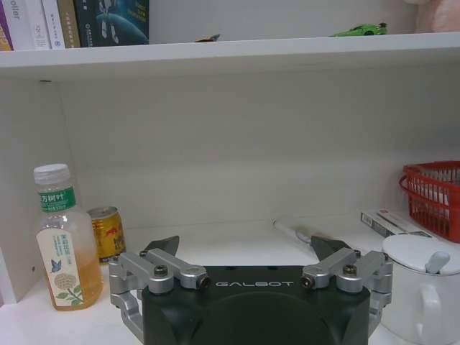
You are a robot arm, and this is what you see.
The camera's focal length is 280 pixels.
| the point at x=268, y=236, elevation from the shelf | 0 cm |
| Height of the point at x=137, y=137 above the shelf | 21 cm |
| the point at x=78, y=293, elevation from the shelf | 3 cm |
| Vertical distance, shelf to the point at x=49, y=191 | 18 cm |
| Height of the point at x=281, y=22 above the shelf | 42 cm |
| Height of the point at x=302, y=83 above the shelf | 30 cm |
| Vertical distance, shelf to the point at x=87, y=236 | 10 cm |
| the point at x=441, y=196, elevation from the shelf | 9 cm |
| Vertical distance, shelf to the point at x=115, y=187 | 10 cm |
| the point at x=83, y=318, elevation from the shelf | 0 cm |
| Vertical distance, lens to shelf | 28 cm |
